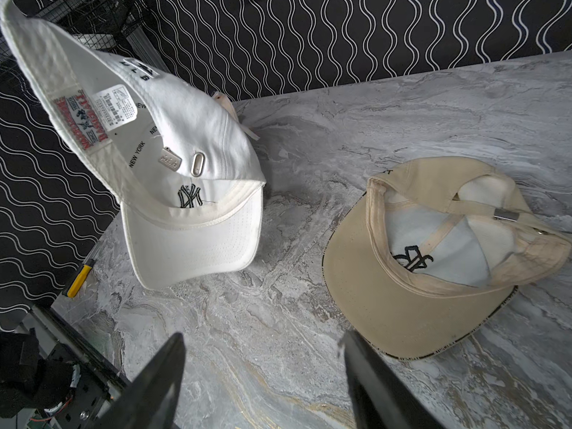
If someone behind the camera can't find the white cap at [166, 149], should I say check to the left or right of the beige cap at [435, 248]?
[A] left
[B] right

A

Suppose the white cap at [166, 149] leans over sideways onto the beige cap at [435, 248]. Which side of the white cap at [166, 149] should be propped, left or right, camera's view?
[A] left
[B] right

B

